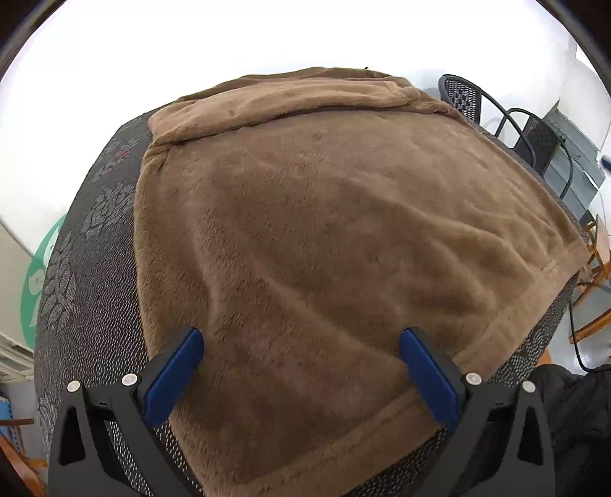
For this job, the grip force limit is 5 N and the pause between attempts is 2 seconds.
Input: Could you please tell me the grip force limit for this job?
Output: 5 N
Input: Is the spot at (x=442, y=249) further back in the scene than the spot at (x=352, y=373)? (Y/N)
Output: Y
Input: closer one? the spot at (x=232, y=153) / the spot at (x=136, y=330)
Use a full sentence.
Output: Of the spot at (x=136, y=330) and the spot at (x=232, y=153), the one nearer the lens is the spot at (x=136, y=330).
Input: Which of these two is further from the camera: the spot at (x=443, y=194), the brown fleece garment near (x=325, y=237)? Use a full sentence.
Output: When the spot at (x=443, y=194) and the brown fleece garment near (x=325, y=237) are compared by camera distance, the farther is the spot at (x=443, y=194).
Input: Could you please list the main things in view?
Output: Brown cloth, black patterned table covering, chairs, gripper jaws
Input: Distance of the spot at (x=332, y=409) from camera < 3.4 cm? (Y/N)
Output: N
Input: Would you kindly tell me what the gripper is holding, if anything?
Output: Nothing; its jaws are open
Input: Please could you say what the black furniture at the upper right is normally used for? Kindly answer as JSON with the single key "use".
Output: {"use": "sitting on"}
